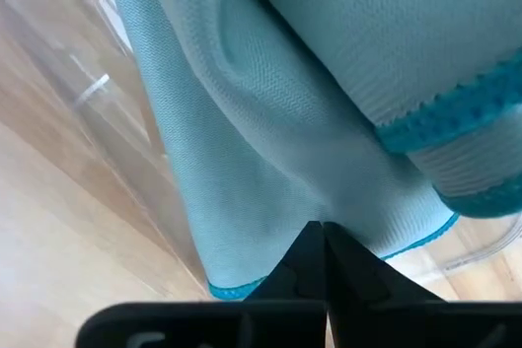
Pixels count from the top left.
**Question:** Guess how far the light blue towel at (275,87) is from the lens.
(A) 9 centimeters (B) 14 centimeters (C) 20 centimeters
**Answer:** A

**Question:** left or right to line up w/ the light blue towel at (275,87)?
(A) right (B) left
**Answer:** B

